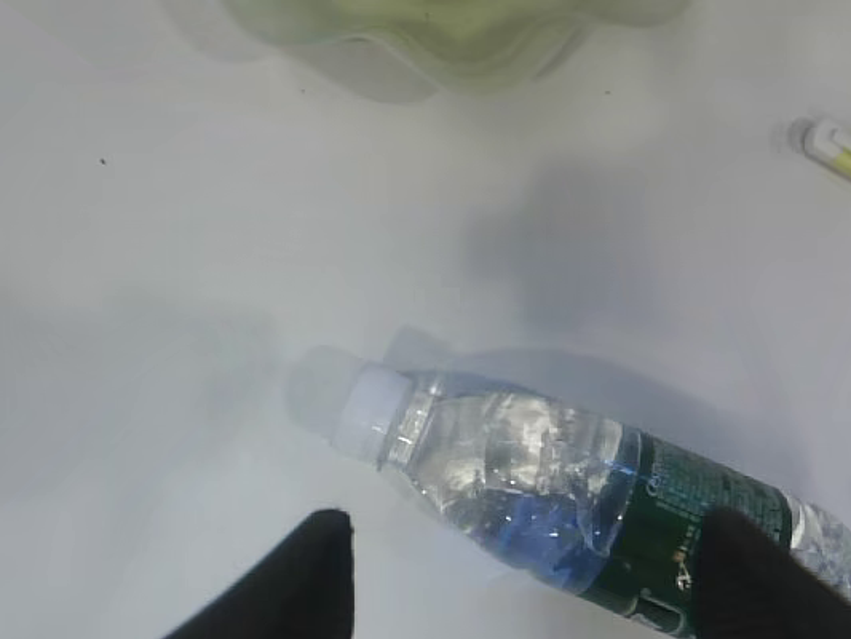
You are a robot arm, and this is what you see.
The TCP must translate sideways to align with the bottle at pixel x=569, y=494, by 0.6 inches to the right.
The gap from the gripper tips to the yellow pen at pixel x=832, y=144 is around 10.3 inches.
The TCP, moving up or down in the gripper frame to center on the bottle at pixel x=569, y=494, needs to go 2.2 inches down.
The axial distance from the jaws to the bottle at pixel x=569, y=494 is 4.6 inches.
